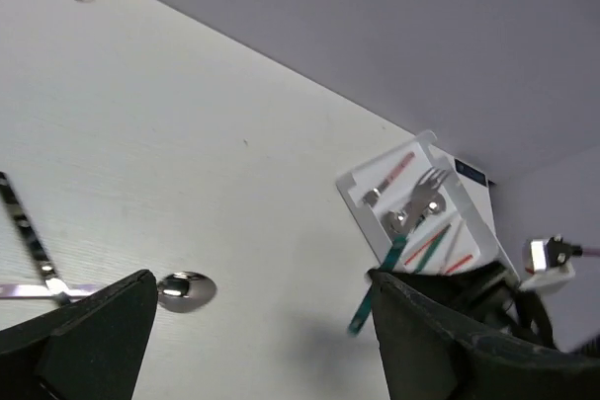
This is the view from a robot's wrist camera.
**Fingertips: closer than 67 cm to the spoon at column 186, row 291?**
Yes

